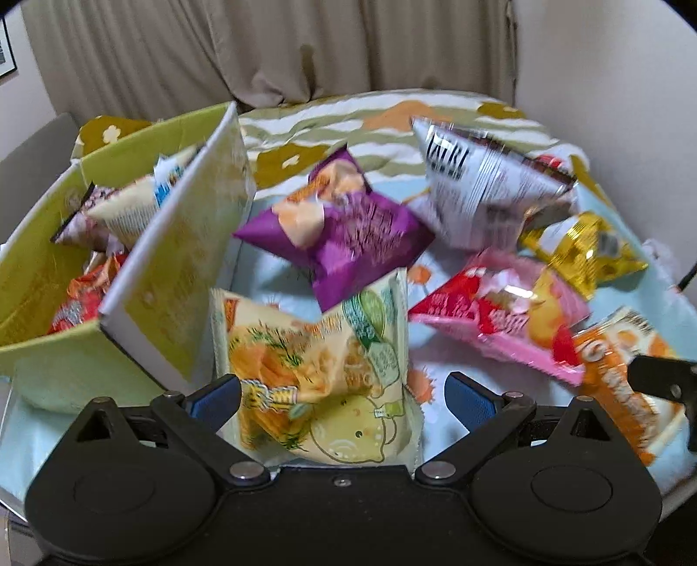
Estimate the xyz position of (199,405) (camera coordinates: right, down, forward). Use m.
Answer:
(-0.050, 0.036, 0.102)

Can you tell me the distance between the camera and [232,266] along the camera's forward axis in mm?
281

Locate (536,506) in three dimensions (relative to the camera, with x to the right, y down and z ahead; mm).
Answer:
(35, 37, 43)

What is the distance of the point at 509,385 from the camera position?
0.195 metres

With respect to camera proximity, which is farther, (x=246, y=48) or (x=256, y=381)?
(x=246, y=48)

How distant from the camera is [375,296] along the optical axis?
17.0 cm

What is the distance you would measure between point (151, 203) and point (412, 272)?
22.5 centimetres

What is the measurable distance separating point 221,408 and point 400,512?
3.53 inches

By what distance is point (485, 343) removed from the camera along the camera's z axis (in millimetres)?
178

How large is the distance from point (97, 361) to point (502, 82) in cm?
158.9

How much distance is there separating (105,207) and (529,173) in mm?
304

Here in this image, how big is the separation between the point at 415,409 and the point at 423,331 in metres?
0.078

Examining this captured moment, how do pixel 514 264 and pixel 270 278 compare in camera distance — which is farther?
pixel 270 278

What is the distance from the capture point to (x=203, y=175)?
0.205 metres

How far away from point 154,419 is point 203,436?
0.024 m

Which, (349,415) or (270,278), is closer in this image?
(349,415)

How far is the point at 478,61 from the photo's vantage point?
40.31 inches

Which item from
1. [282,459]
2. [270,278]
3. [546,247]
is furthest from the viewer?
[270,278]

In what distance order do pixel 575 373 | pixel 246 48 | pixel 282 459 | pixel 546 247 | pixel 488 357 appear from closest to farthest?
pixel 575 373 < pixel 282 459 < pixel 488 357 < pixel 546 247 < pixel 246 48

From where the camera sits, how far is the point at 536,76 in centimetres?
86.8

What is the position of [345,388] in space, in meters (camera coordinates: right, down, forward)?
(0.002, 0.042, 0.156)

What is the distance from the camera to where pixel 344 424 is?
0.156 metres

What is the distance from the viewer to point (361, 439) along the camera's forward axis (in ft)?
0.507
